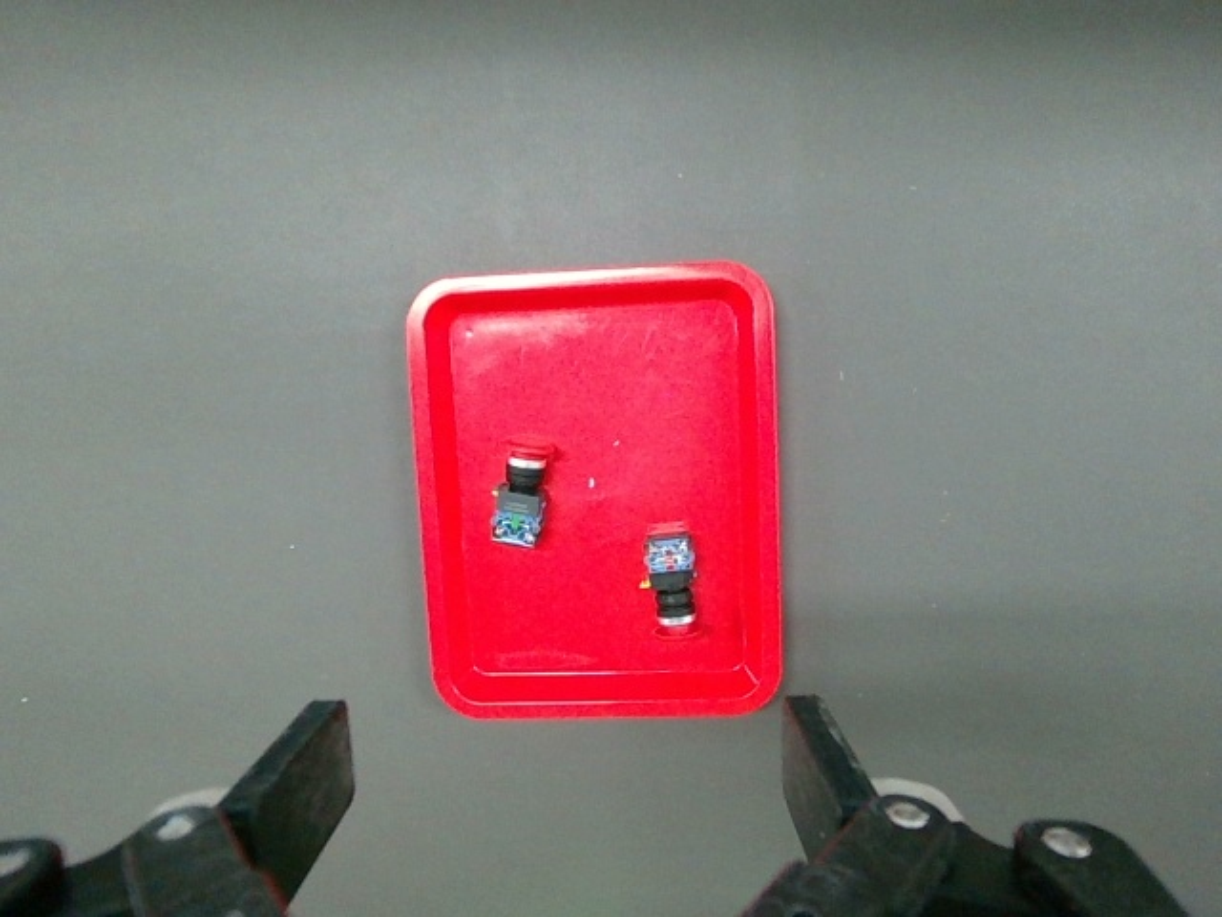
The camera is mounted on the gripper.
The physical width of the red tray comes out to 27 cm.
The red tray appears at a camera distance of 56 cm.
